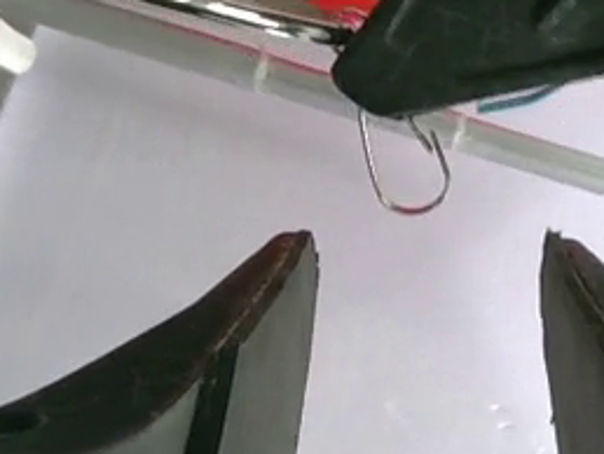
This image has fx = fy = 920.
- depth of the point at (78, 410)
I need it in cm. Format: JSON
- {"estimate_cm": 8.0}
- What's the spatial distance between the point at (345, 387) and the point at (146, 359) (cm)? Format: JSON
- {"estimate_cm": 66.9}
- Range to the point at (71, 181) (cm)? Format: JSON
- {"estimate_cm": 79.9}
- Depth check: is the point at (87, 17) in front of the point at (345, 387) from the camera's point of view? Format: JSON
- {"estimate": true}
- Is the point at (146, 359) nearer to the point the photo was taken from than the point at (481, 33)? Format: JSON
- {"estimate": true}
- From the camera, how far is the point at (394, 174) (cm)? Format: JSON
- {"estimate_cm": 76.9}
